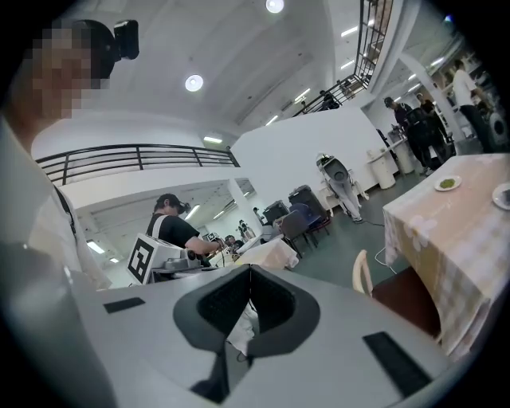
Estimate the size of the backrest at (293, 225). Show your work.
Physical span: about 39.9 cm
Endpoints: (285, 234), (303, 216)
Span in pixels = sqrt((303 - 285)^2 + (234 - 216)^2) = 25 px
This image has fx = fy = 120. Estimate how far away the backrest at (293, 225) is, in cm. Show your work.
Distance from the camera = focal length * physical span / span in pixels = 120 * 39.9 / 25 = 191.5 cm
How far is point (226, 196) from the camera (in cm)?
467.5
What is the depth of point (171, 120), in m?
2.89
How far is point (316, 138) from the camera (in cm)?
268.2
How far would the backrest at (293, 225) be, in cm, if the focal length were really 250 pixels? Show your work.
Distance from the camera = focal length * physical span / span in pixels = 250 * 39.9 / 25 = 399.0 cm
